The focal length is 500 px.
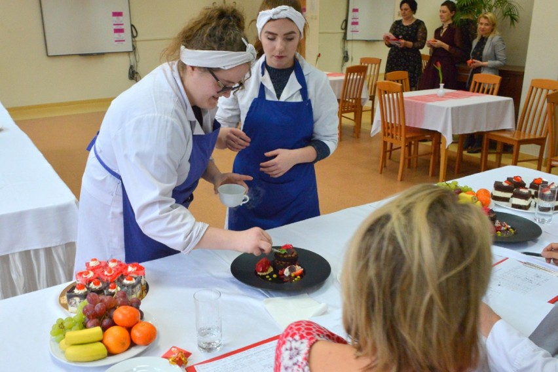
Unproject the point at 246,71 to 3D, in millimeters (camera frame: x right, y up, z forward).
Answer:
(-100, 354, 1560)

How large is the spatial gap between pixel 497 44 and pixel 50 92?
6640mm

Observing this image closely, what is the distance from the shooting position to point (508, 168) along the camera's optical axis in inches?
104

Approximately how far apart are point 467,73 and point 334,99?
522 cm

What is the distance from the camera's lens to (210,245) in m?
1.45

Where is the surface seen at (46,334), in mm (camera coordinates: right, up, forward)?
(-571, -365, 1239)

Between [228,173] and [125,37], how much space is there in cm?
736

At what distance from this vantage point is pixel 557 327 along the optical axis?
4.83ft

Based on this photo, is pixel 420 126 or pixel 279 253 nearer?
pixel 279 253

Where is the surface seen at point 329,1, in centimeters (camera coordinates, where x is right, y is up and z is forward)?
(97, 351, 959)

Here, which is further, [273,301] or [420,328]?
[273,301]

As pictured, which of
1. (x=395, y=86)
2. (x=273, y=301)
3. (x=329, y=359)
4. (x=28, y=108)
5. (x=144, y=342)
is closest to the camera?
(x=329, y=359)

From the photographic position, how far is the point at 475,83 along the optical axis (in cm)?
619

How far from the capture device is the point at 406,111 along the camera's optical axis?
5215mm

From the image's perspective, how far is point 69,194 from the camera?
2.22m

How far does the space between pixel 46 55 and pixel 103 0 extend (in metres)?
1.26

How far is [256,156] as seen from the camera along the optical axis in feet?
7.23

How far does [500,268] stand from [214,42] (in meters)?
1.15

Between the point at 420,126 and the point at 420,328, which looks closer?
the point at 420,328

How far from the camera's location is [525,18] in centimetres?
681

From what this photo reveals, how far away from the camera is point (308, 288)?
4.77ft

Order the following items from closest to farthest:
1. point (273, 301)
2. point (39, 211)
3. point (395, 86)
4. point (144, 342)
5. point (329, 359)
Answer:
point (329, 359) < point (144, 342) < point (273, 301) < point (39, 211) < point (395, 86)

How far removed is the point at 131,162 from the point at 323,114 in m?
1.05
